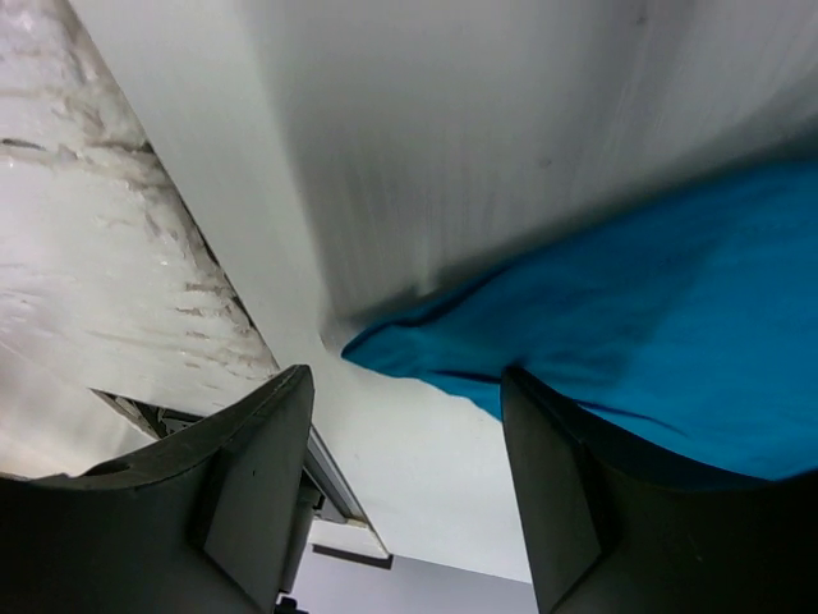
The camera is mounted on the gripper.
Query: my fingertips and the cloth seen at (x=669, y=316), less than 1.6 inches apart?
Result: No.
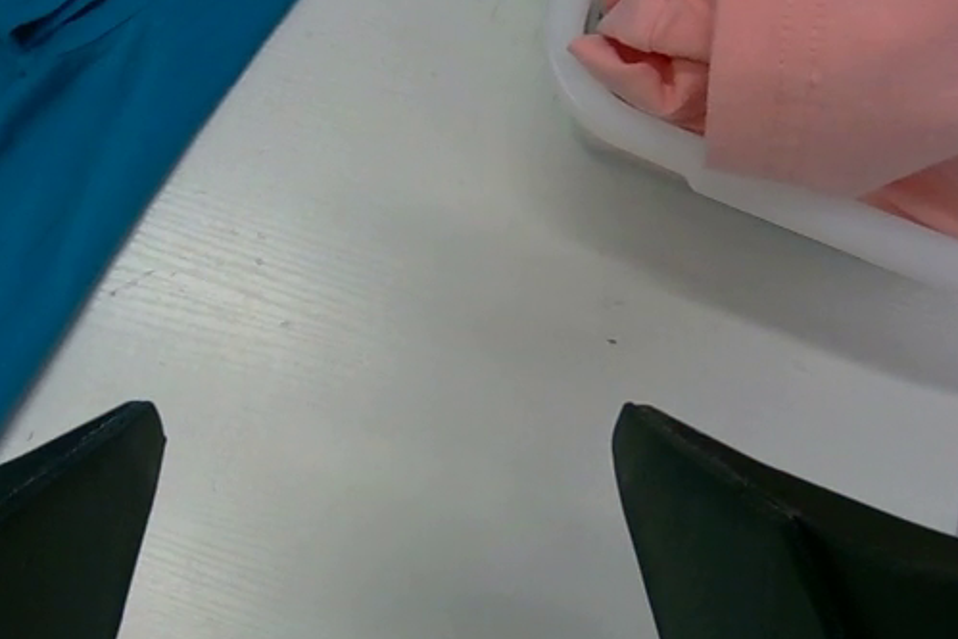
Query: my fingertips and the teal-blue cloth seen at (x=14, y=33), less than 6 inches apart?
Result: No.
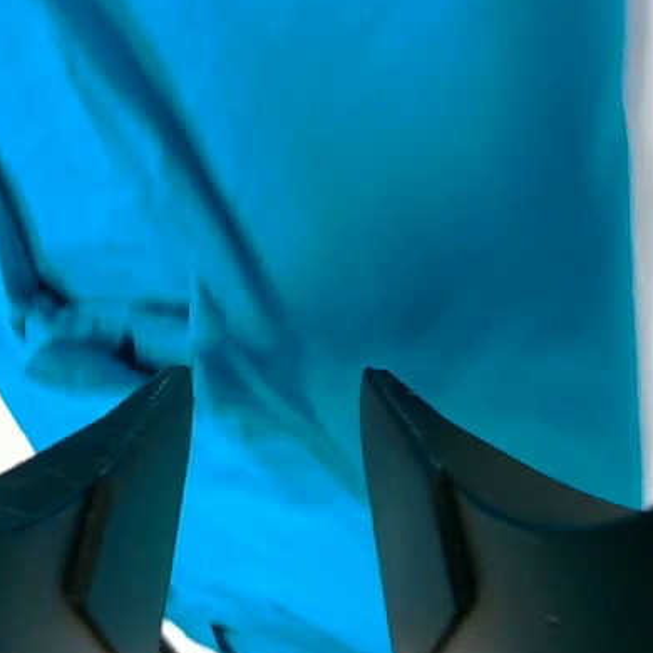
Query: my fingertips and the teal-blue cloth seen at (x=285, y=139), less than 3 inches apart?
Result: Yes.
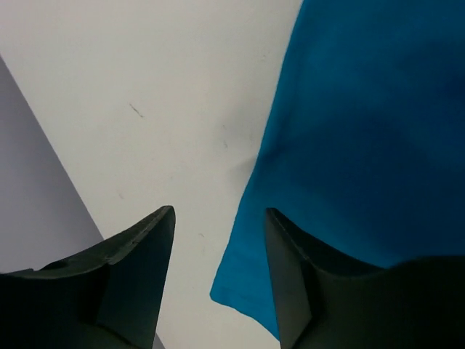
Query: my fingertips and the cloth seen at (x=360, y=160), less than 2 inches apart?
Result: No.
